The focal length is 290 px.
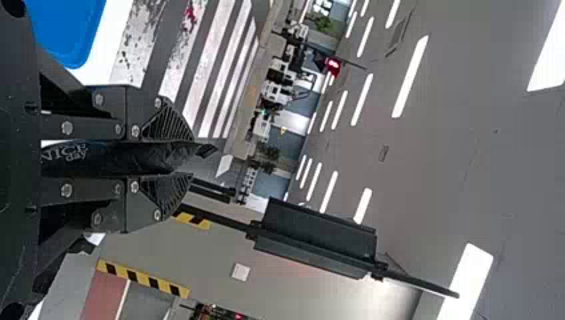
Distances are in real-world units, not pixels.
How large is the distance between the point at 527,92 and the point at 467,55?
1.159 meters

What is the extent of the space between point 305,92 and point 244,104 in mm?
5837

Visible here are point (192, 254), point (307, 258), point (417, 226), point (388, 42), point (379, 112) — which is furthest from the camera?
point (388, 42)

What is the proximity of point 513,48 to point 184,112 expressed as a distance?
317.5 cm

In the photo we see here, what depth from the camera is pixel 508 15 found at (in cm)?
259.0

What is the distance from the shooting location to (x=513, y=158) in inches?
78.94

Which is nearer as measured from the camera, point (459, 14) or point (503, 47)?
point (503, 47)

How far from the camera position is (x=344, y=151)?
6.675 meters

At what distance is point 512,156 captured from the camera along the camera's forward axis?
2.019 meters

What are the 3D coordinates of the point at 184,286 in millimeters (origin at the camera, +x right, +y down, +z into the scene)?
(-812, 1051, 2369)

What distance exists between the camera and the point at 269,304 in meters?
2.401

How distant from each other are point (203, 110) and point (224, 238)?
209.7cm

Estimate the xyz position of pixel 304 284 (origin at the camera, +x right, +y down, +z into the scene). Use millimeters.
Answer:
(181, 1054, 2408)

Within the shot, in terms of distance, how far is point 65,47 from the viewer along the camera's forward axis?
348 mm

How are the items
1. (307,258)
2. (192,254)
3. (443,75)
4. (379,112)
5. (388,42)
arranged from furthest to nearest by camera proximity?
(388,42) → (379,112) → (443,75) → (192,254) → (307,258)

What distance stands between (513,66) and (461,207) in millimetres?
1220

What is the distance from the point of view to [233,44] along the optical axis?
4279 millimetres

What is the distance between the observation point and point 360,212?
4404 mm

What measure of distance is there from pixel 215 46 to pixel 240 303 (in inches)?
111.49

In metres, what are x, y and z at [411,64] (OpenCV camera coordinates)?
(1.965, -1.447, 4.399)

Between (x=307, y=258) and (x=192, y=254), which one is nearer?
(x=307, y=258)

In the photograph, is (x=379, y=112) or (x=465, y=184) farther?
(x=379, y=112)

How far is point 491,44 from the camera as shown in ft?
8.863
